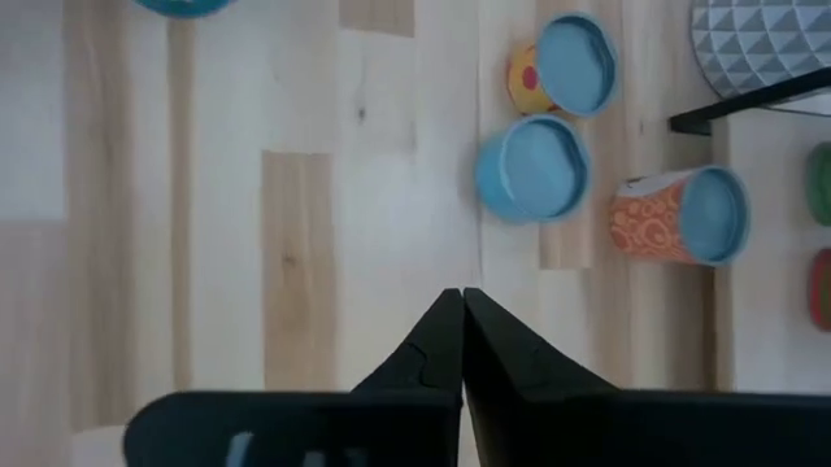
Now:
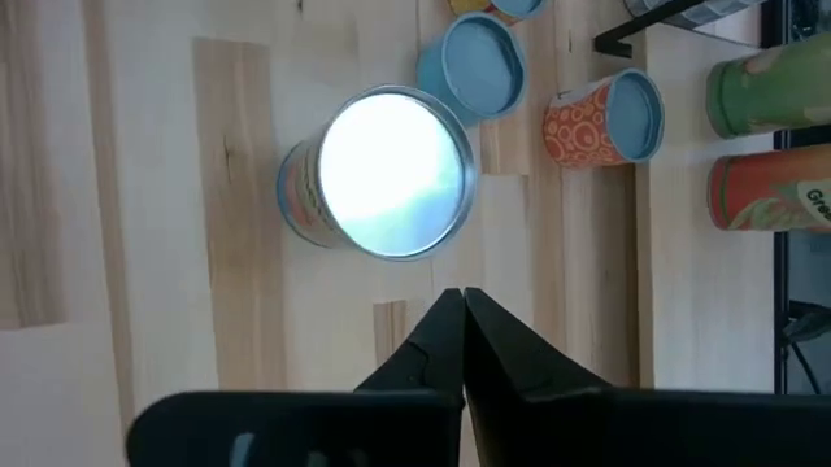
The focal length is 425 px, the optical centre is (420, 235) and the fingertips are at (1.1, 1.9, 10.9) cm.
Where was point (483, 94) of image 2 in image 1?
[543, 196]
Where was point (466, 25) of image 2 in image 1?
[528, 127]
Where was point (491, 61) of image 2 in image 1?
[553, 162]
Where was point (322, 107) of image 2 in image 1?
[379, 210]
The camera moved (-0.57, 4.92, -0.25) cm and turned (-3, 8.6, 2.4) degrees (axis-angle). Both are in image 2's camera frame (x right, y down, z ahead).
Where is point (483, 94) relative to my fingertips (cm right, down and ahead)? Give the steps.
Match in image 1: (543, 196)
Lens distortion: small
Without the rotation = (543, 196) rotated by (3, -8.6, -2.4) degrees = (475, 171)
Disparity in y = 171 - 94 = 77 px
Pixels from centre = 171 - 235 = -64 px
Depth = (focal length * move down - pixels from centre * move ahead) / disparity = (425 * 4.92 - (-64) * (-0.25)) / 77 = (2091 - 16) / 77 = 2075 / 77 = 26.9 cm
Right of the camera = (x - centre x) * depth / focal length = (483 - 420) * 26.9 / 425 = 4.0 cm
Down from the camera = (y - centre y) * depth / focal length = (94 - 235) * 26.9 / 425 = -8.9 cm
From the fingertips = (right, down, depth) - fingertips = (4.0, -8.9, 26.9) - (1.1, 1.9, 10.9) = (2.9, -10.8, 16.0) cm
Between the fingers? no
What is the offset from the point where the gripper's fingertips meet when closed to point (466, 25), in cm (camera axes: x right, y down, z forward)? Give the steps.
Match in image 1: (528, 127)
Lens distortion: small
Without the rotation = (528, 127) rotated by (3, -8.6, -2.4) degrees = (458, 103)
Disparity in y = 103 - 25 = 78 px
Pixels from centre = 103 - 235 = -132 px
Depth = (focal length * move down - pixels from centre * move ahead) / disparity = (425 * 4.92 - (-132) * (-0.25)) / 78 = (2091 - 33) / 78 = 2058 / 78 = 26.4 cm
Right of the camera: about 2.9 cm
Down from the camera: about -13.2 cm
From the fingertips = (right, down, depth) - fingertips = (2.9, -13.2, 26.4) - (1.1, 1.9, 10.9) = (1.8, -15.1, 15.5) cm
Between the fingers? no
